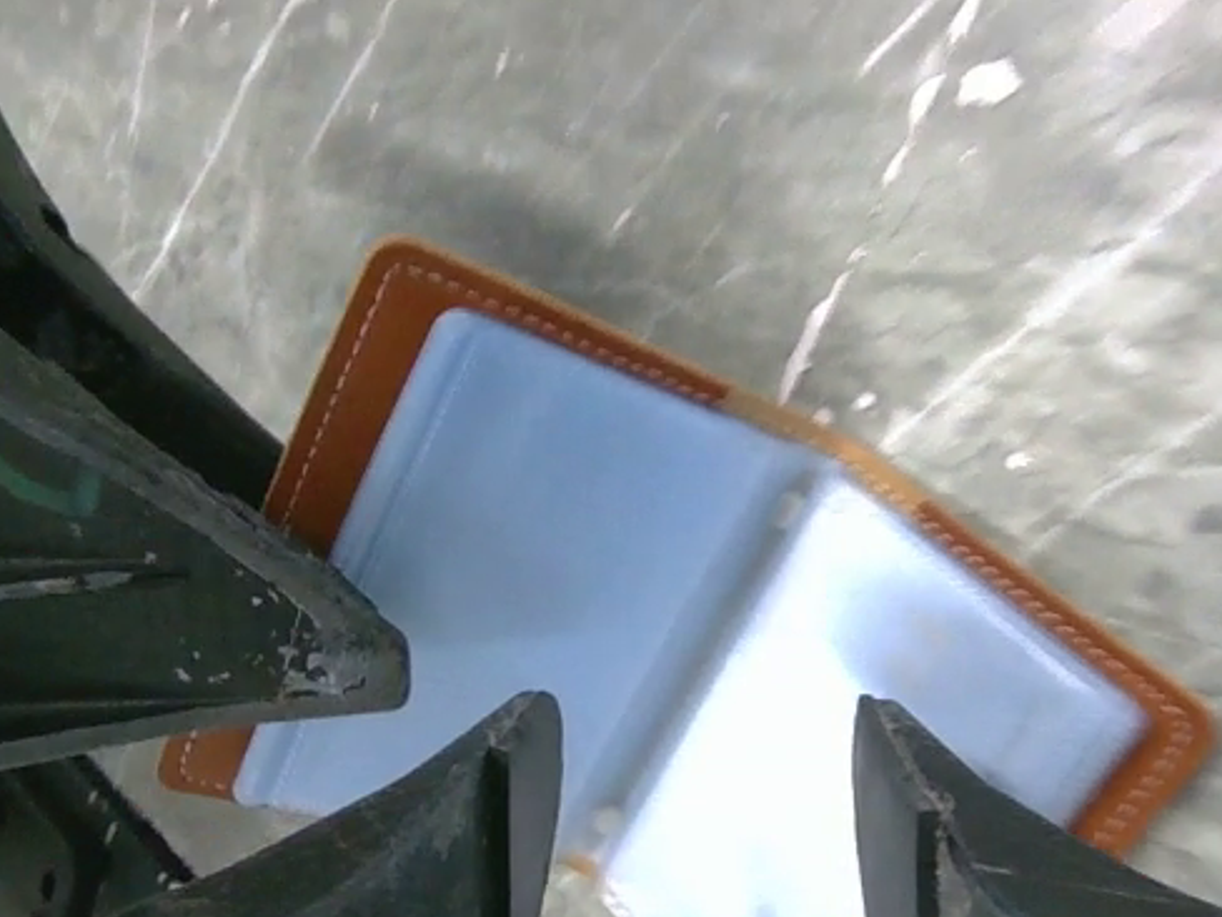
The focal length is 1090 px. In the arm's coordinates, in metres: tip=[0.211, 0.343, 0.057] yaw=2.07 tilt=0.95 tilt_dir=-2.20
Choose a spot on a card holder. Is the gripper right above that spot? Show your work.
Card holder: pixel (722, 532)
Going straight down, the gripper lands at: (830, 691)
Error right in the picture ≈ -0.015 m
Error up in the picture ≈ 0.026 m
Picture right, in the arm's axes = (cos(yaw), sin(yaw)) = (cos(2.07), sin(2.07)) = (-0.479, 0.878)
Picture up, in the arm's axes = (-sin(yaw), cos(yaw)) = (-0.878, -0.479)
Move = error right × picture right + error up × picture up = -0.015 × (-0.479, 0.878) + 0.026 × (-0.878, -0.479) = (-0.016, -0.026) m
Target = tip + move = (0.211, 0.343) + (-0.016, -0.026) = (0.195, 0.317) m
Distance to move = √((-0.016)² + (-0.026)²) = 0.031 m
Lined up (within 0.02 m)? 0.031 ≥ 0.02, so no
